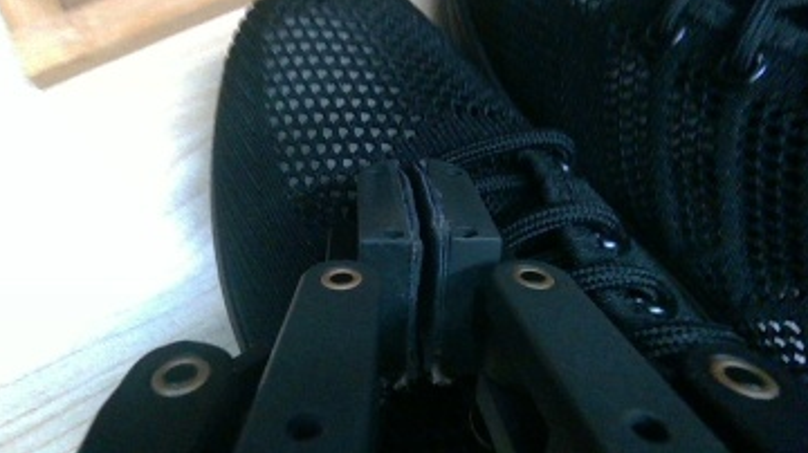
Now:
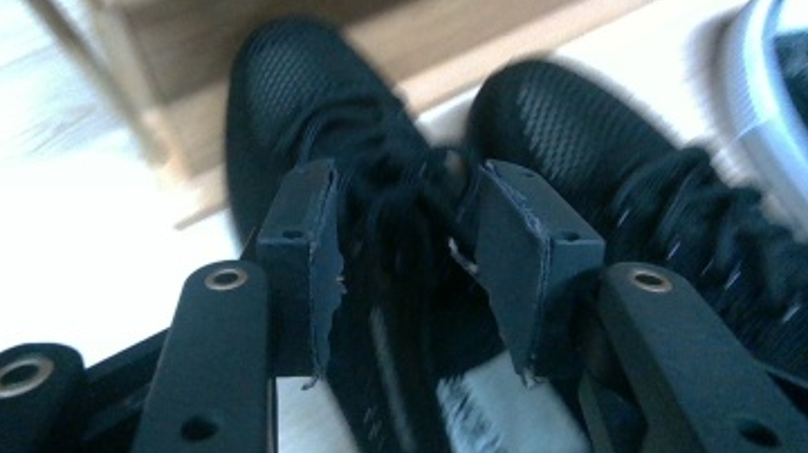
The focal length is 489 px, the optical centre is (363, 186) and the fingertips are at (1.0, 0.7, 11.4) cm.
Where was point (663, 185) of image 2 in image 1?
out of view
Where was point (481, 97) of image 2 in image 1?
out of view
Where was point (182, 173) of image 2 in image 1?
[46, 8]
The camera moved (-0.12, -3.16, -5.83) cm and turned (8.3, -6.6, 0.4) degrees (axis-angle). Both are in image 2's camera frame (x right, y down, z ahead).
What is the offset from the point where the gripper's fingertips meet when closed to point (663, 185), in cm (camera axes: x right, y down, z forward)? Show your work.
Same point in image 1: out of view, so can't triangulate
Depth ≈ 17.2 cm
Right of the camera = (x - centre x) * depth / focal length = (663 - 363) * 17.2 / 489 = 10.6 cm
Down from the camera = (y - centre y) * depth / focal length = (185 - 186) * 17.2 / 489 = 0.0 cm
Offset = (right, down, depth) - fingertips = (10.6, 0.0, 17.2) - (1.0, 0.7, 11.4) = (9.6, -0.7, 5.8) cm
Between the fingers? no
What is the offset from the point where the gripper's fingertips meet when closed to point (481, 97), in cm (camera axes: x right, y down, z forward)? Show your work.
Same point in image 1: out of view, so can't triangulate
Depth ≈ 24.5 cm
Right of the camera = (x - centre x) * depth / focal length = (481 - 363) * 24.5 / 489 = 5.9 cm
Down from the camera = (y - centre y) * depth / focal length = (97 - 186) * 24.5 / 489 = -4.5 cm
Offset = (right, down, depth) - fingertips = (5.9, -4.5, 24.5) - (1.0, 0.7, 11.4) = (4.9, -5.2, 13.1) cm
Between the fingers? no
